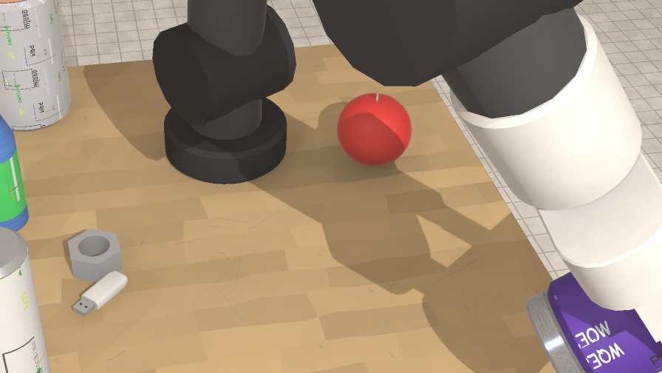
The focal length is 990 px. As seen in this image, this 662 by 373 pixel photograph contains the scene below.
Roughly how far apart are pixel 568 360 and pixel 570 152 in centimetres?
18.1

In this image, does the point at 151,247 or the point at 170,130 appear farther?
the point at 170,130

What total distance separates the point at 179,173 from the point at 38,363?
0.28 m

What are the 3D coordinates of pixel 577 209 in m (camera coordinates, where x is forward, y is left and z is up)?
(0.488, -0.122, -0.011)

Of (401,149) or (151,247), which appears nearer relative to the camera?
(151,247)

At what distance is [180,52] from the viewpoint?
830 mm

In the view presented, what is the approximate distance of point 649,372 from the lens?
0.59m

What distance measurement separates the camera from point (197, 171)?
2.892 ft

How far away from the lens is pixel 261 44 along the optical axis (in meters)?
0.85

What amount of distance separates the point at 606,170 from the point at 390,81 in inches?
5.12

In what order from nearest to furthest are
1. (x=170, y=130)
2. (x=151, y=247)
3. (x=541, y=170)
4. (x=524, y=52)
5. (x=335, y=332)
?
(x=524, y=52), (x=541, y=170), (x=335, y=332), (x=151, y=247), (x=170, y=130)

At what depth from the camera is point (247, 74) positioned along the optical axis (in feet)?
2.76

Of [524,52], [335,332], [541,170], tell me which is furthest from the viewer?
[335,332]

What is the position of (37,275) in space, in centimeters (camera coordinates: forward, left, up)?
(78.6, 23.4, -7.1)

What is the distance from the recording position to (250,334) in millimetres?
748

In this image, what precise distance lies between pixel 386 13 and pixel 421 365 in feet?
1.30

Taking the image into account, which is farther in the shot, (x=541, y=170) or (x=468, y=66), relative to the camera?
(x=541, y=170)

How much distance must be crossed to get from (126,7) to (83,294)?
6.696 feet

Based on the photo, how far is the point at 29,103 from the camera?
914mm

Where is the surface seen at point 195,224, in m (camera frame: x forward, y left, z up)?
(0.844, 0.116, -0.033)

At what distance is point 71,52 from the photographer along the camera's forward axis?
2485 millimetres

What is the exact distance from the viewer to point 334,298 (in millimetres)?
782
